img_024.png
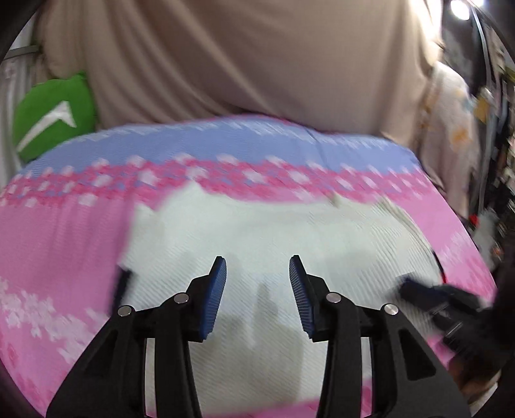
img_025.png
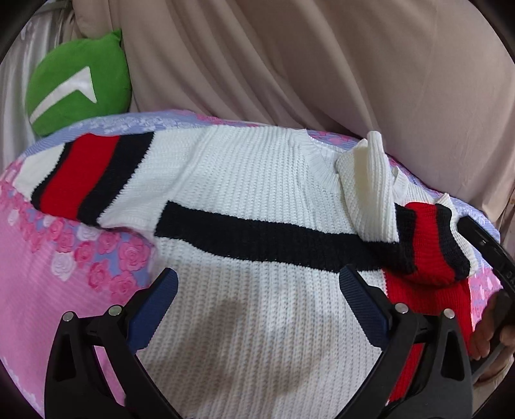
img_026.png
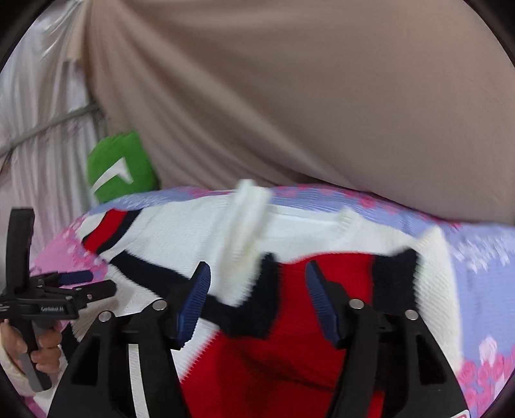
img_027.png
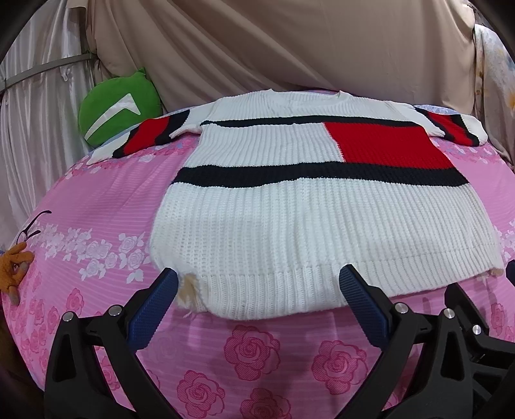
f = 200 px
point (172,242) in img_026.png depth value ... 0.275 m
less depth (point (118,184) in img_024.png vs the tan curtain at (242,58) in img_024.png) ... point (118,184) in img_024.png
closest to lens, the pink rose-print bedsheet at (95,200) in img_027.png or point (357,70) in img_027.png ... the pink rose-print bedsheet at (95,200) in img_027.png
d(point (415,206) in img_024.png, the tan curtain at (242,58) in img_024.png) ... 0.587 m
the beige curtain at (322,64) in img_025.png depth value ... 0.245 m
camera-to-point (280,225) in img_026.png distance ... 0.249 m
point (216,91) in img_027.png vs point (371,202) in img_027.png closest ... point (371,202) in img_027.png
